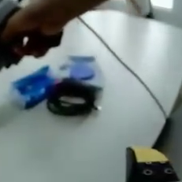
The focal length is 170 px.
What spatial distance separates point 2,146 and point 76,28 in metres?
0.927

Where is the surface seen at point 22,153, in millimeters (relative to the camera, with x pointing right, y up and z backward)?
(-110, -110, -255)

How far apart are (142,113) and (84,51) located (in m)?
0.392

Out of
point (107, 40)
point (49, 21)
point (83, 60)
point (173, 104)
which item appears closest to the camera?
point (49, 21)

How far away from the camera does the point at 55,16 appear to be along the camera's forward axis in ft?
0.694

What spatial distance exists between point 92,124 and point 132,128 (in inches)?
3.49

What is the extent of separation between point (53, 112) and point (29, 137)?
0.082 m

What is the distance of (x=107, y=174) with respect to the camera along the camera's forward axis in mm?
251

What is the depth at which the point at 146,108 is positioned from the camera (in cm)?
41.0

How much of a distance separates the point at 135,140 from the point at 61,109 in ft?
0.557

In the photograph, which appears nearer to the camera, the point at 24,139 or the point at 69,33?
the point at 24,139

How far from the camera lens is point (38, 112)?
349mm

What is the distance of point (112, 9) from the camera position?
257.9 centimetres

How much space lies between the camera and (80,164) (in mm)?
261

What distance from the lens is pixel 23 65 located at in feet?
1.721

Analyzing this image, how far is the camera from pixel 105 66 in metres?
0.582

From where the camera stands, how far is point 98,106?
0.395 m

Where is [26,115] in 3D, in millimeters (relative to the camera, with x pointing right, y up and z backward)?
(-135, -54, -336)

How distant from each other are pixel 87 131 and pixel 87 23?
102.1 cm

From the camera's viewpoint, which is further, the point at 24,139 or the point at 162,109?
the point at 162,109

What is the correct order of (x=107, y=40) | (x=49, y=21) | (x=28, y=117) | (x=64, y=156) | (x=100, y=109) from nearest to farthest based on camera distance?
(x=49, y=21) < (x=64, y=156) < (x=28, y=117) < (x=100, y=109) < (x=107, y=40)

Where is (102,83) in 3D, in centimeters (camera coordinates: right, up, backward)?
(3.2, 1.9, -45.3)

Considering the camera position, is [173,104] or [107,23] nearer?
[173,104]
